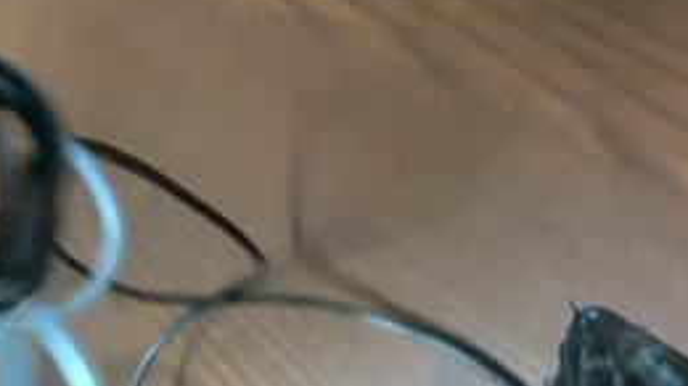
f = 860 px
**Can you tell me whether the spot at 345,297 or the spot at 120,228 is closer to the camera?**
The spot at 345,297

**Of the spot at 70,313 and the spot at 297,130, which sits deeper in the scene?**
The spot at 70,313

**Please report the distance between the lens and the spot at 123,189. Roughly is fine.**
About 0.49 meters

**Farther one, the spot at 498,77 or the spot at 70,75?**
The spot at 70,75

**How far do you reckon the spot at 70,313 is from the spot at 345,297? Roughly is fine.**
About 0.19 meters

